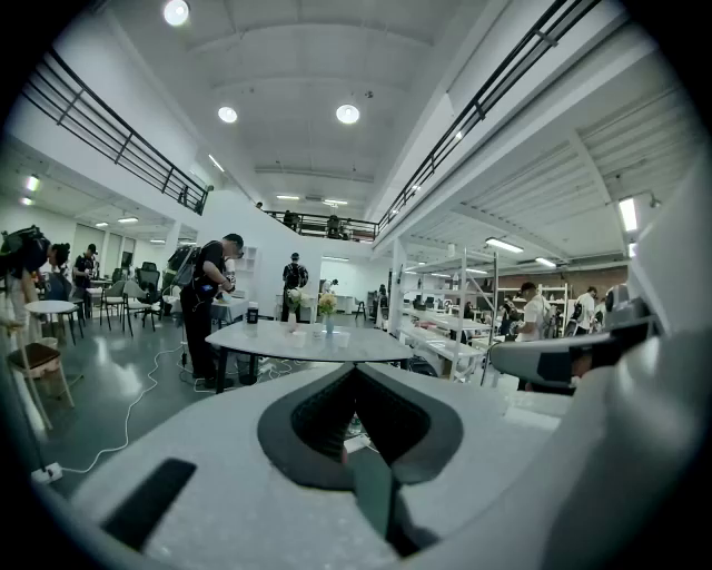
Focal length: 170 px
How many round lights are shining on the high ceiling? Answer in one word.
Three

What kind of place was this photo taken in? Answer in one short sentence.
It was taken in a large, white indoor workspace with an upper level behind railings.

How far from the camera would you say the desk at (313, 338) is (m)?
1.01 m

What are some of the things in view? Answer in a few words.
People, tables, chairs, flowers, shelves, a white cable

Which is at a greater distance from the camera, pixel (322, 163) or pixel (383, 148)?
pixel (322, 163)

Depth of pixel (266, 178) minus depth of pixel (318, 321) (m)?
0.95 m

I need to know if pixel (329, 156) is closer than 2 m to the camera.
no

